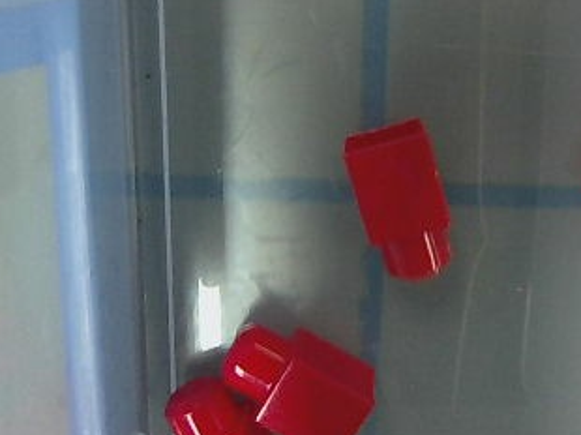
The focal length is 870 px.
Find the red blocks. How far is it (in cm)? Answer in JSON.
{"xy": [398, 190], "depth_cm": 31.4}
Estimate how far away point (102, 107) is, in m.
0.318
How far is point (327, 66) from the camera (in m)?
0.337
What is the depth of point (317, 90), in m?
0.339
